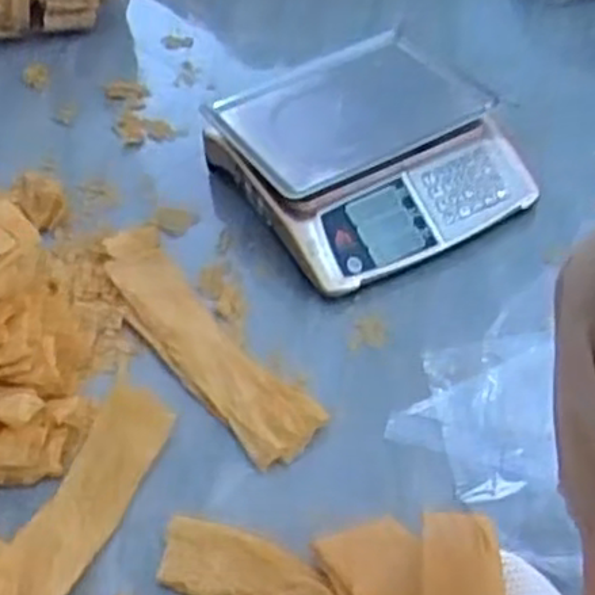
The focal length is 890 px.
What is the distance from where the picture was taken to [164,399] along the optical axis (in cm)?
98.1

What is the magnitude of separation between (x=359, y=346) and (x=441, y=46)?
544 millimetres

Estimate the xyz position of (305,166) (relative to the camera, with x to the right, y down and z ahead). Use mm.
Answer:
(9, -155, 1086)

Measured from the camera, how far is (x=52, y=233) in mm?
1173

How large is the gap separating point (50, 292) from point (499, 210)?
565 mm

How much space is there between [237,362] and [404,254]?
0.817ft

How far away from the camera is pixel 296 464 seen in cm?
92.1

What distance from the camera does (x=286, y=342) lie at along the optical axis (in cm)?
102.5

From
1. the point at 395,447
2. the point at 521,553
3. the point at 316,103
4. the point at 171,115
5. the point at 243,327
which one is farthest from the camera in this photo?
the point at 171,115

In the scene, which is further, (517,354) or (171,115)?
(171,115)

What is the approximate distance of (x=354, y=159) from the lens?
109.8 cm

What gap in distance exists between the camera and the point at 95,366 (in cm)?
103.3

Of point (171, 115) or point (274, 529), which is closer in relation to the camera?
point (274, 529)

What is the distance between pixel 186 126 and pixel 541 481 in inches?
29.24

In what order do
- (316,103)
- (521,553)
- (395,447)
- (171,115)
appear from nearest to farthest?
(521,553) → (395,447) → (316,103) → (171,115)

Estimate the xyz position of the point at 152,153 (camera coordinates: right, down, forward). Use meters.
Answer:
(-0.211, -0.206, 1.308)

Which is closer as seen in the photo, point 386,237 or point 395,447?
point 395,447

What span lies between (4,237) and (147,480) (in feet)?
0.996

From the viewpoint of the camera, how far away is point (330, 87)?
3.886ft

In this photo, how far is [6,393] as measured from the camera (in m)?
0.912

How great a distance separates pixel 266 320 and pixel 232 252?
0.146 metres

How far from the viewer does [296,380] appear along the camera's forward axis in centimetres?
98.4

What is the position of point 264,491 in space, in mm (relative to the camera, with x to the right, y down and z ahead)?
(-34, 202, 912)
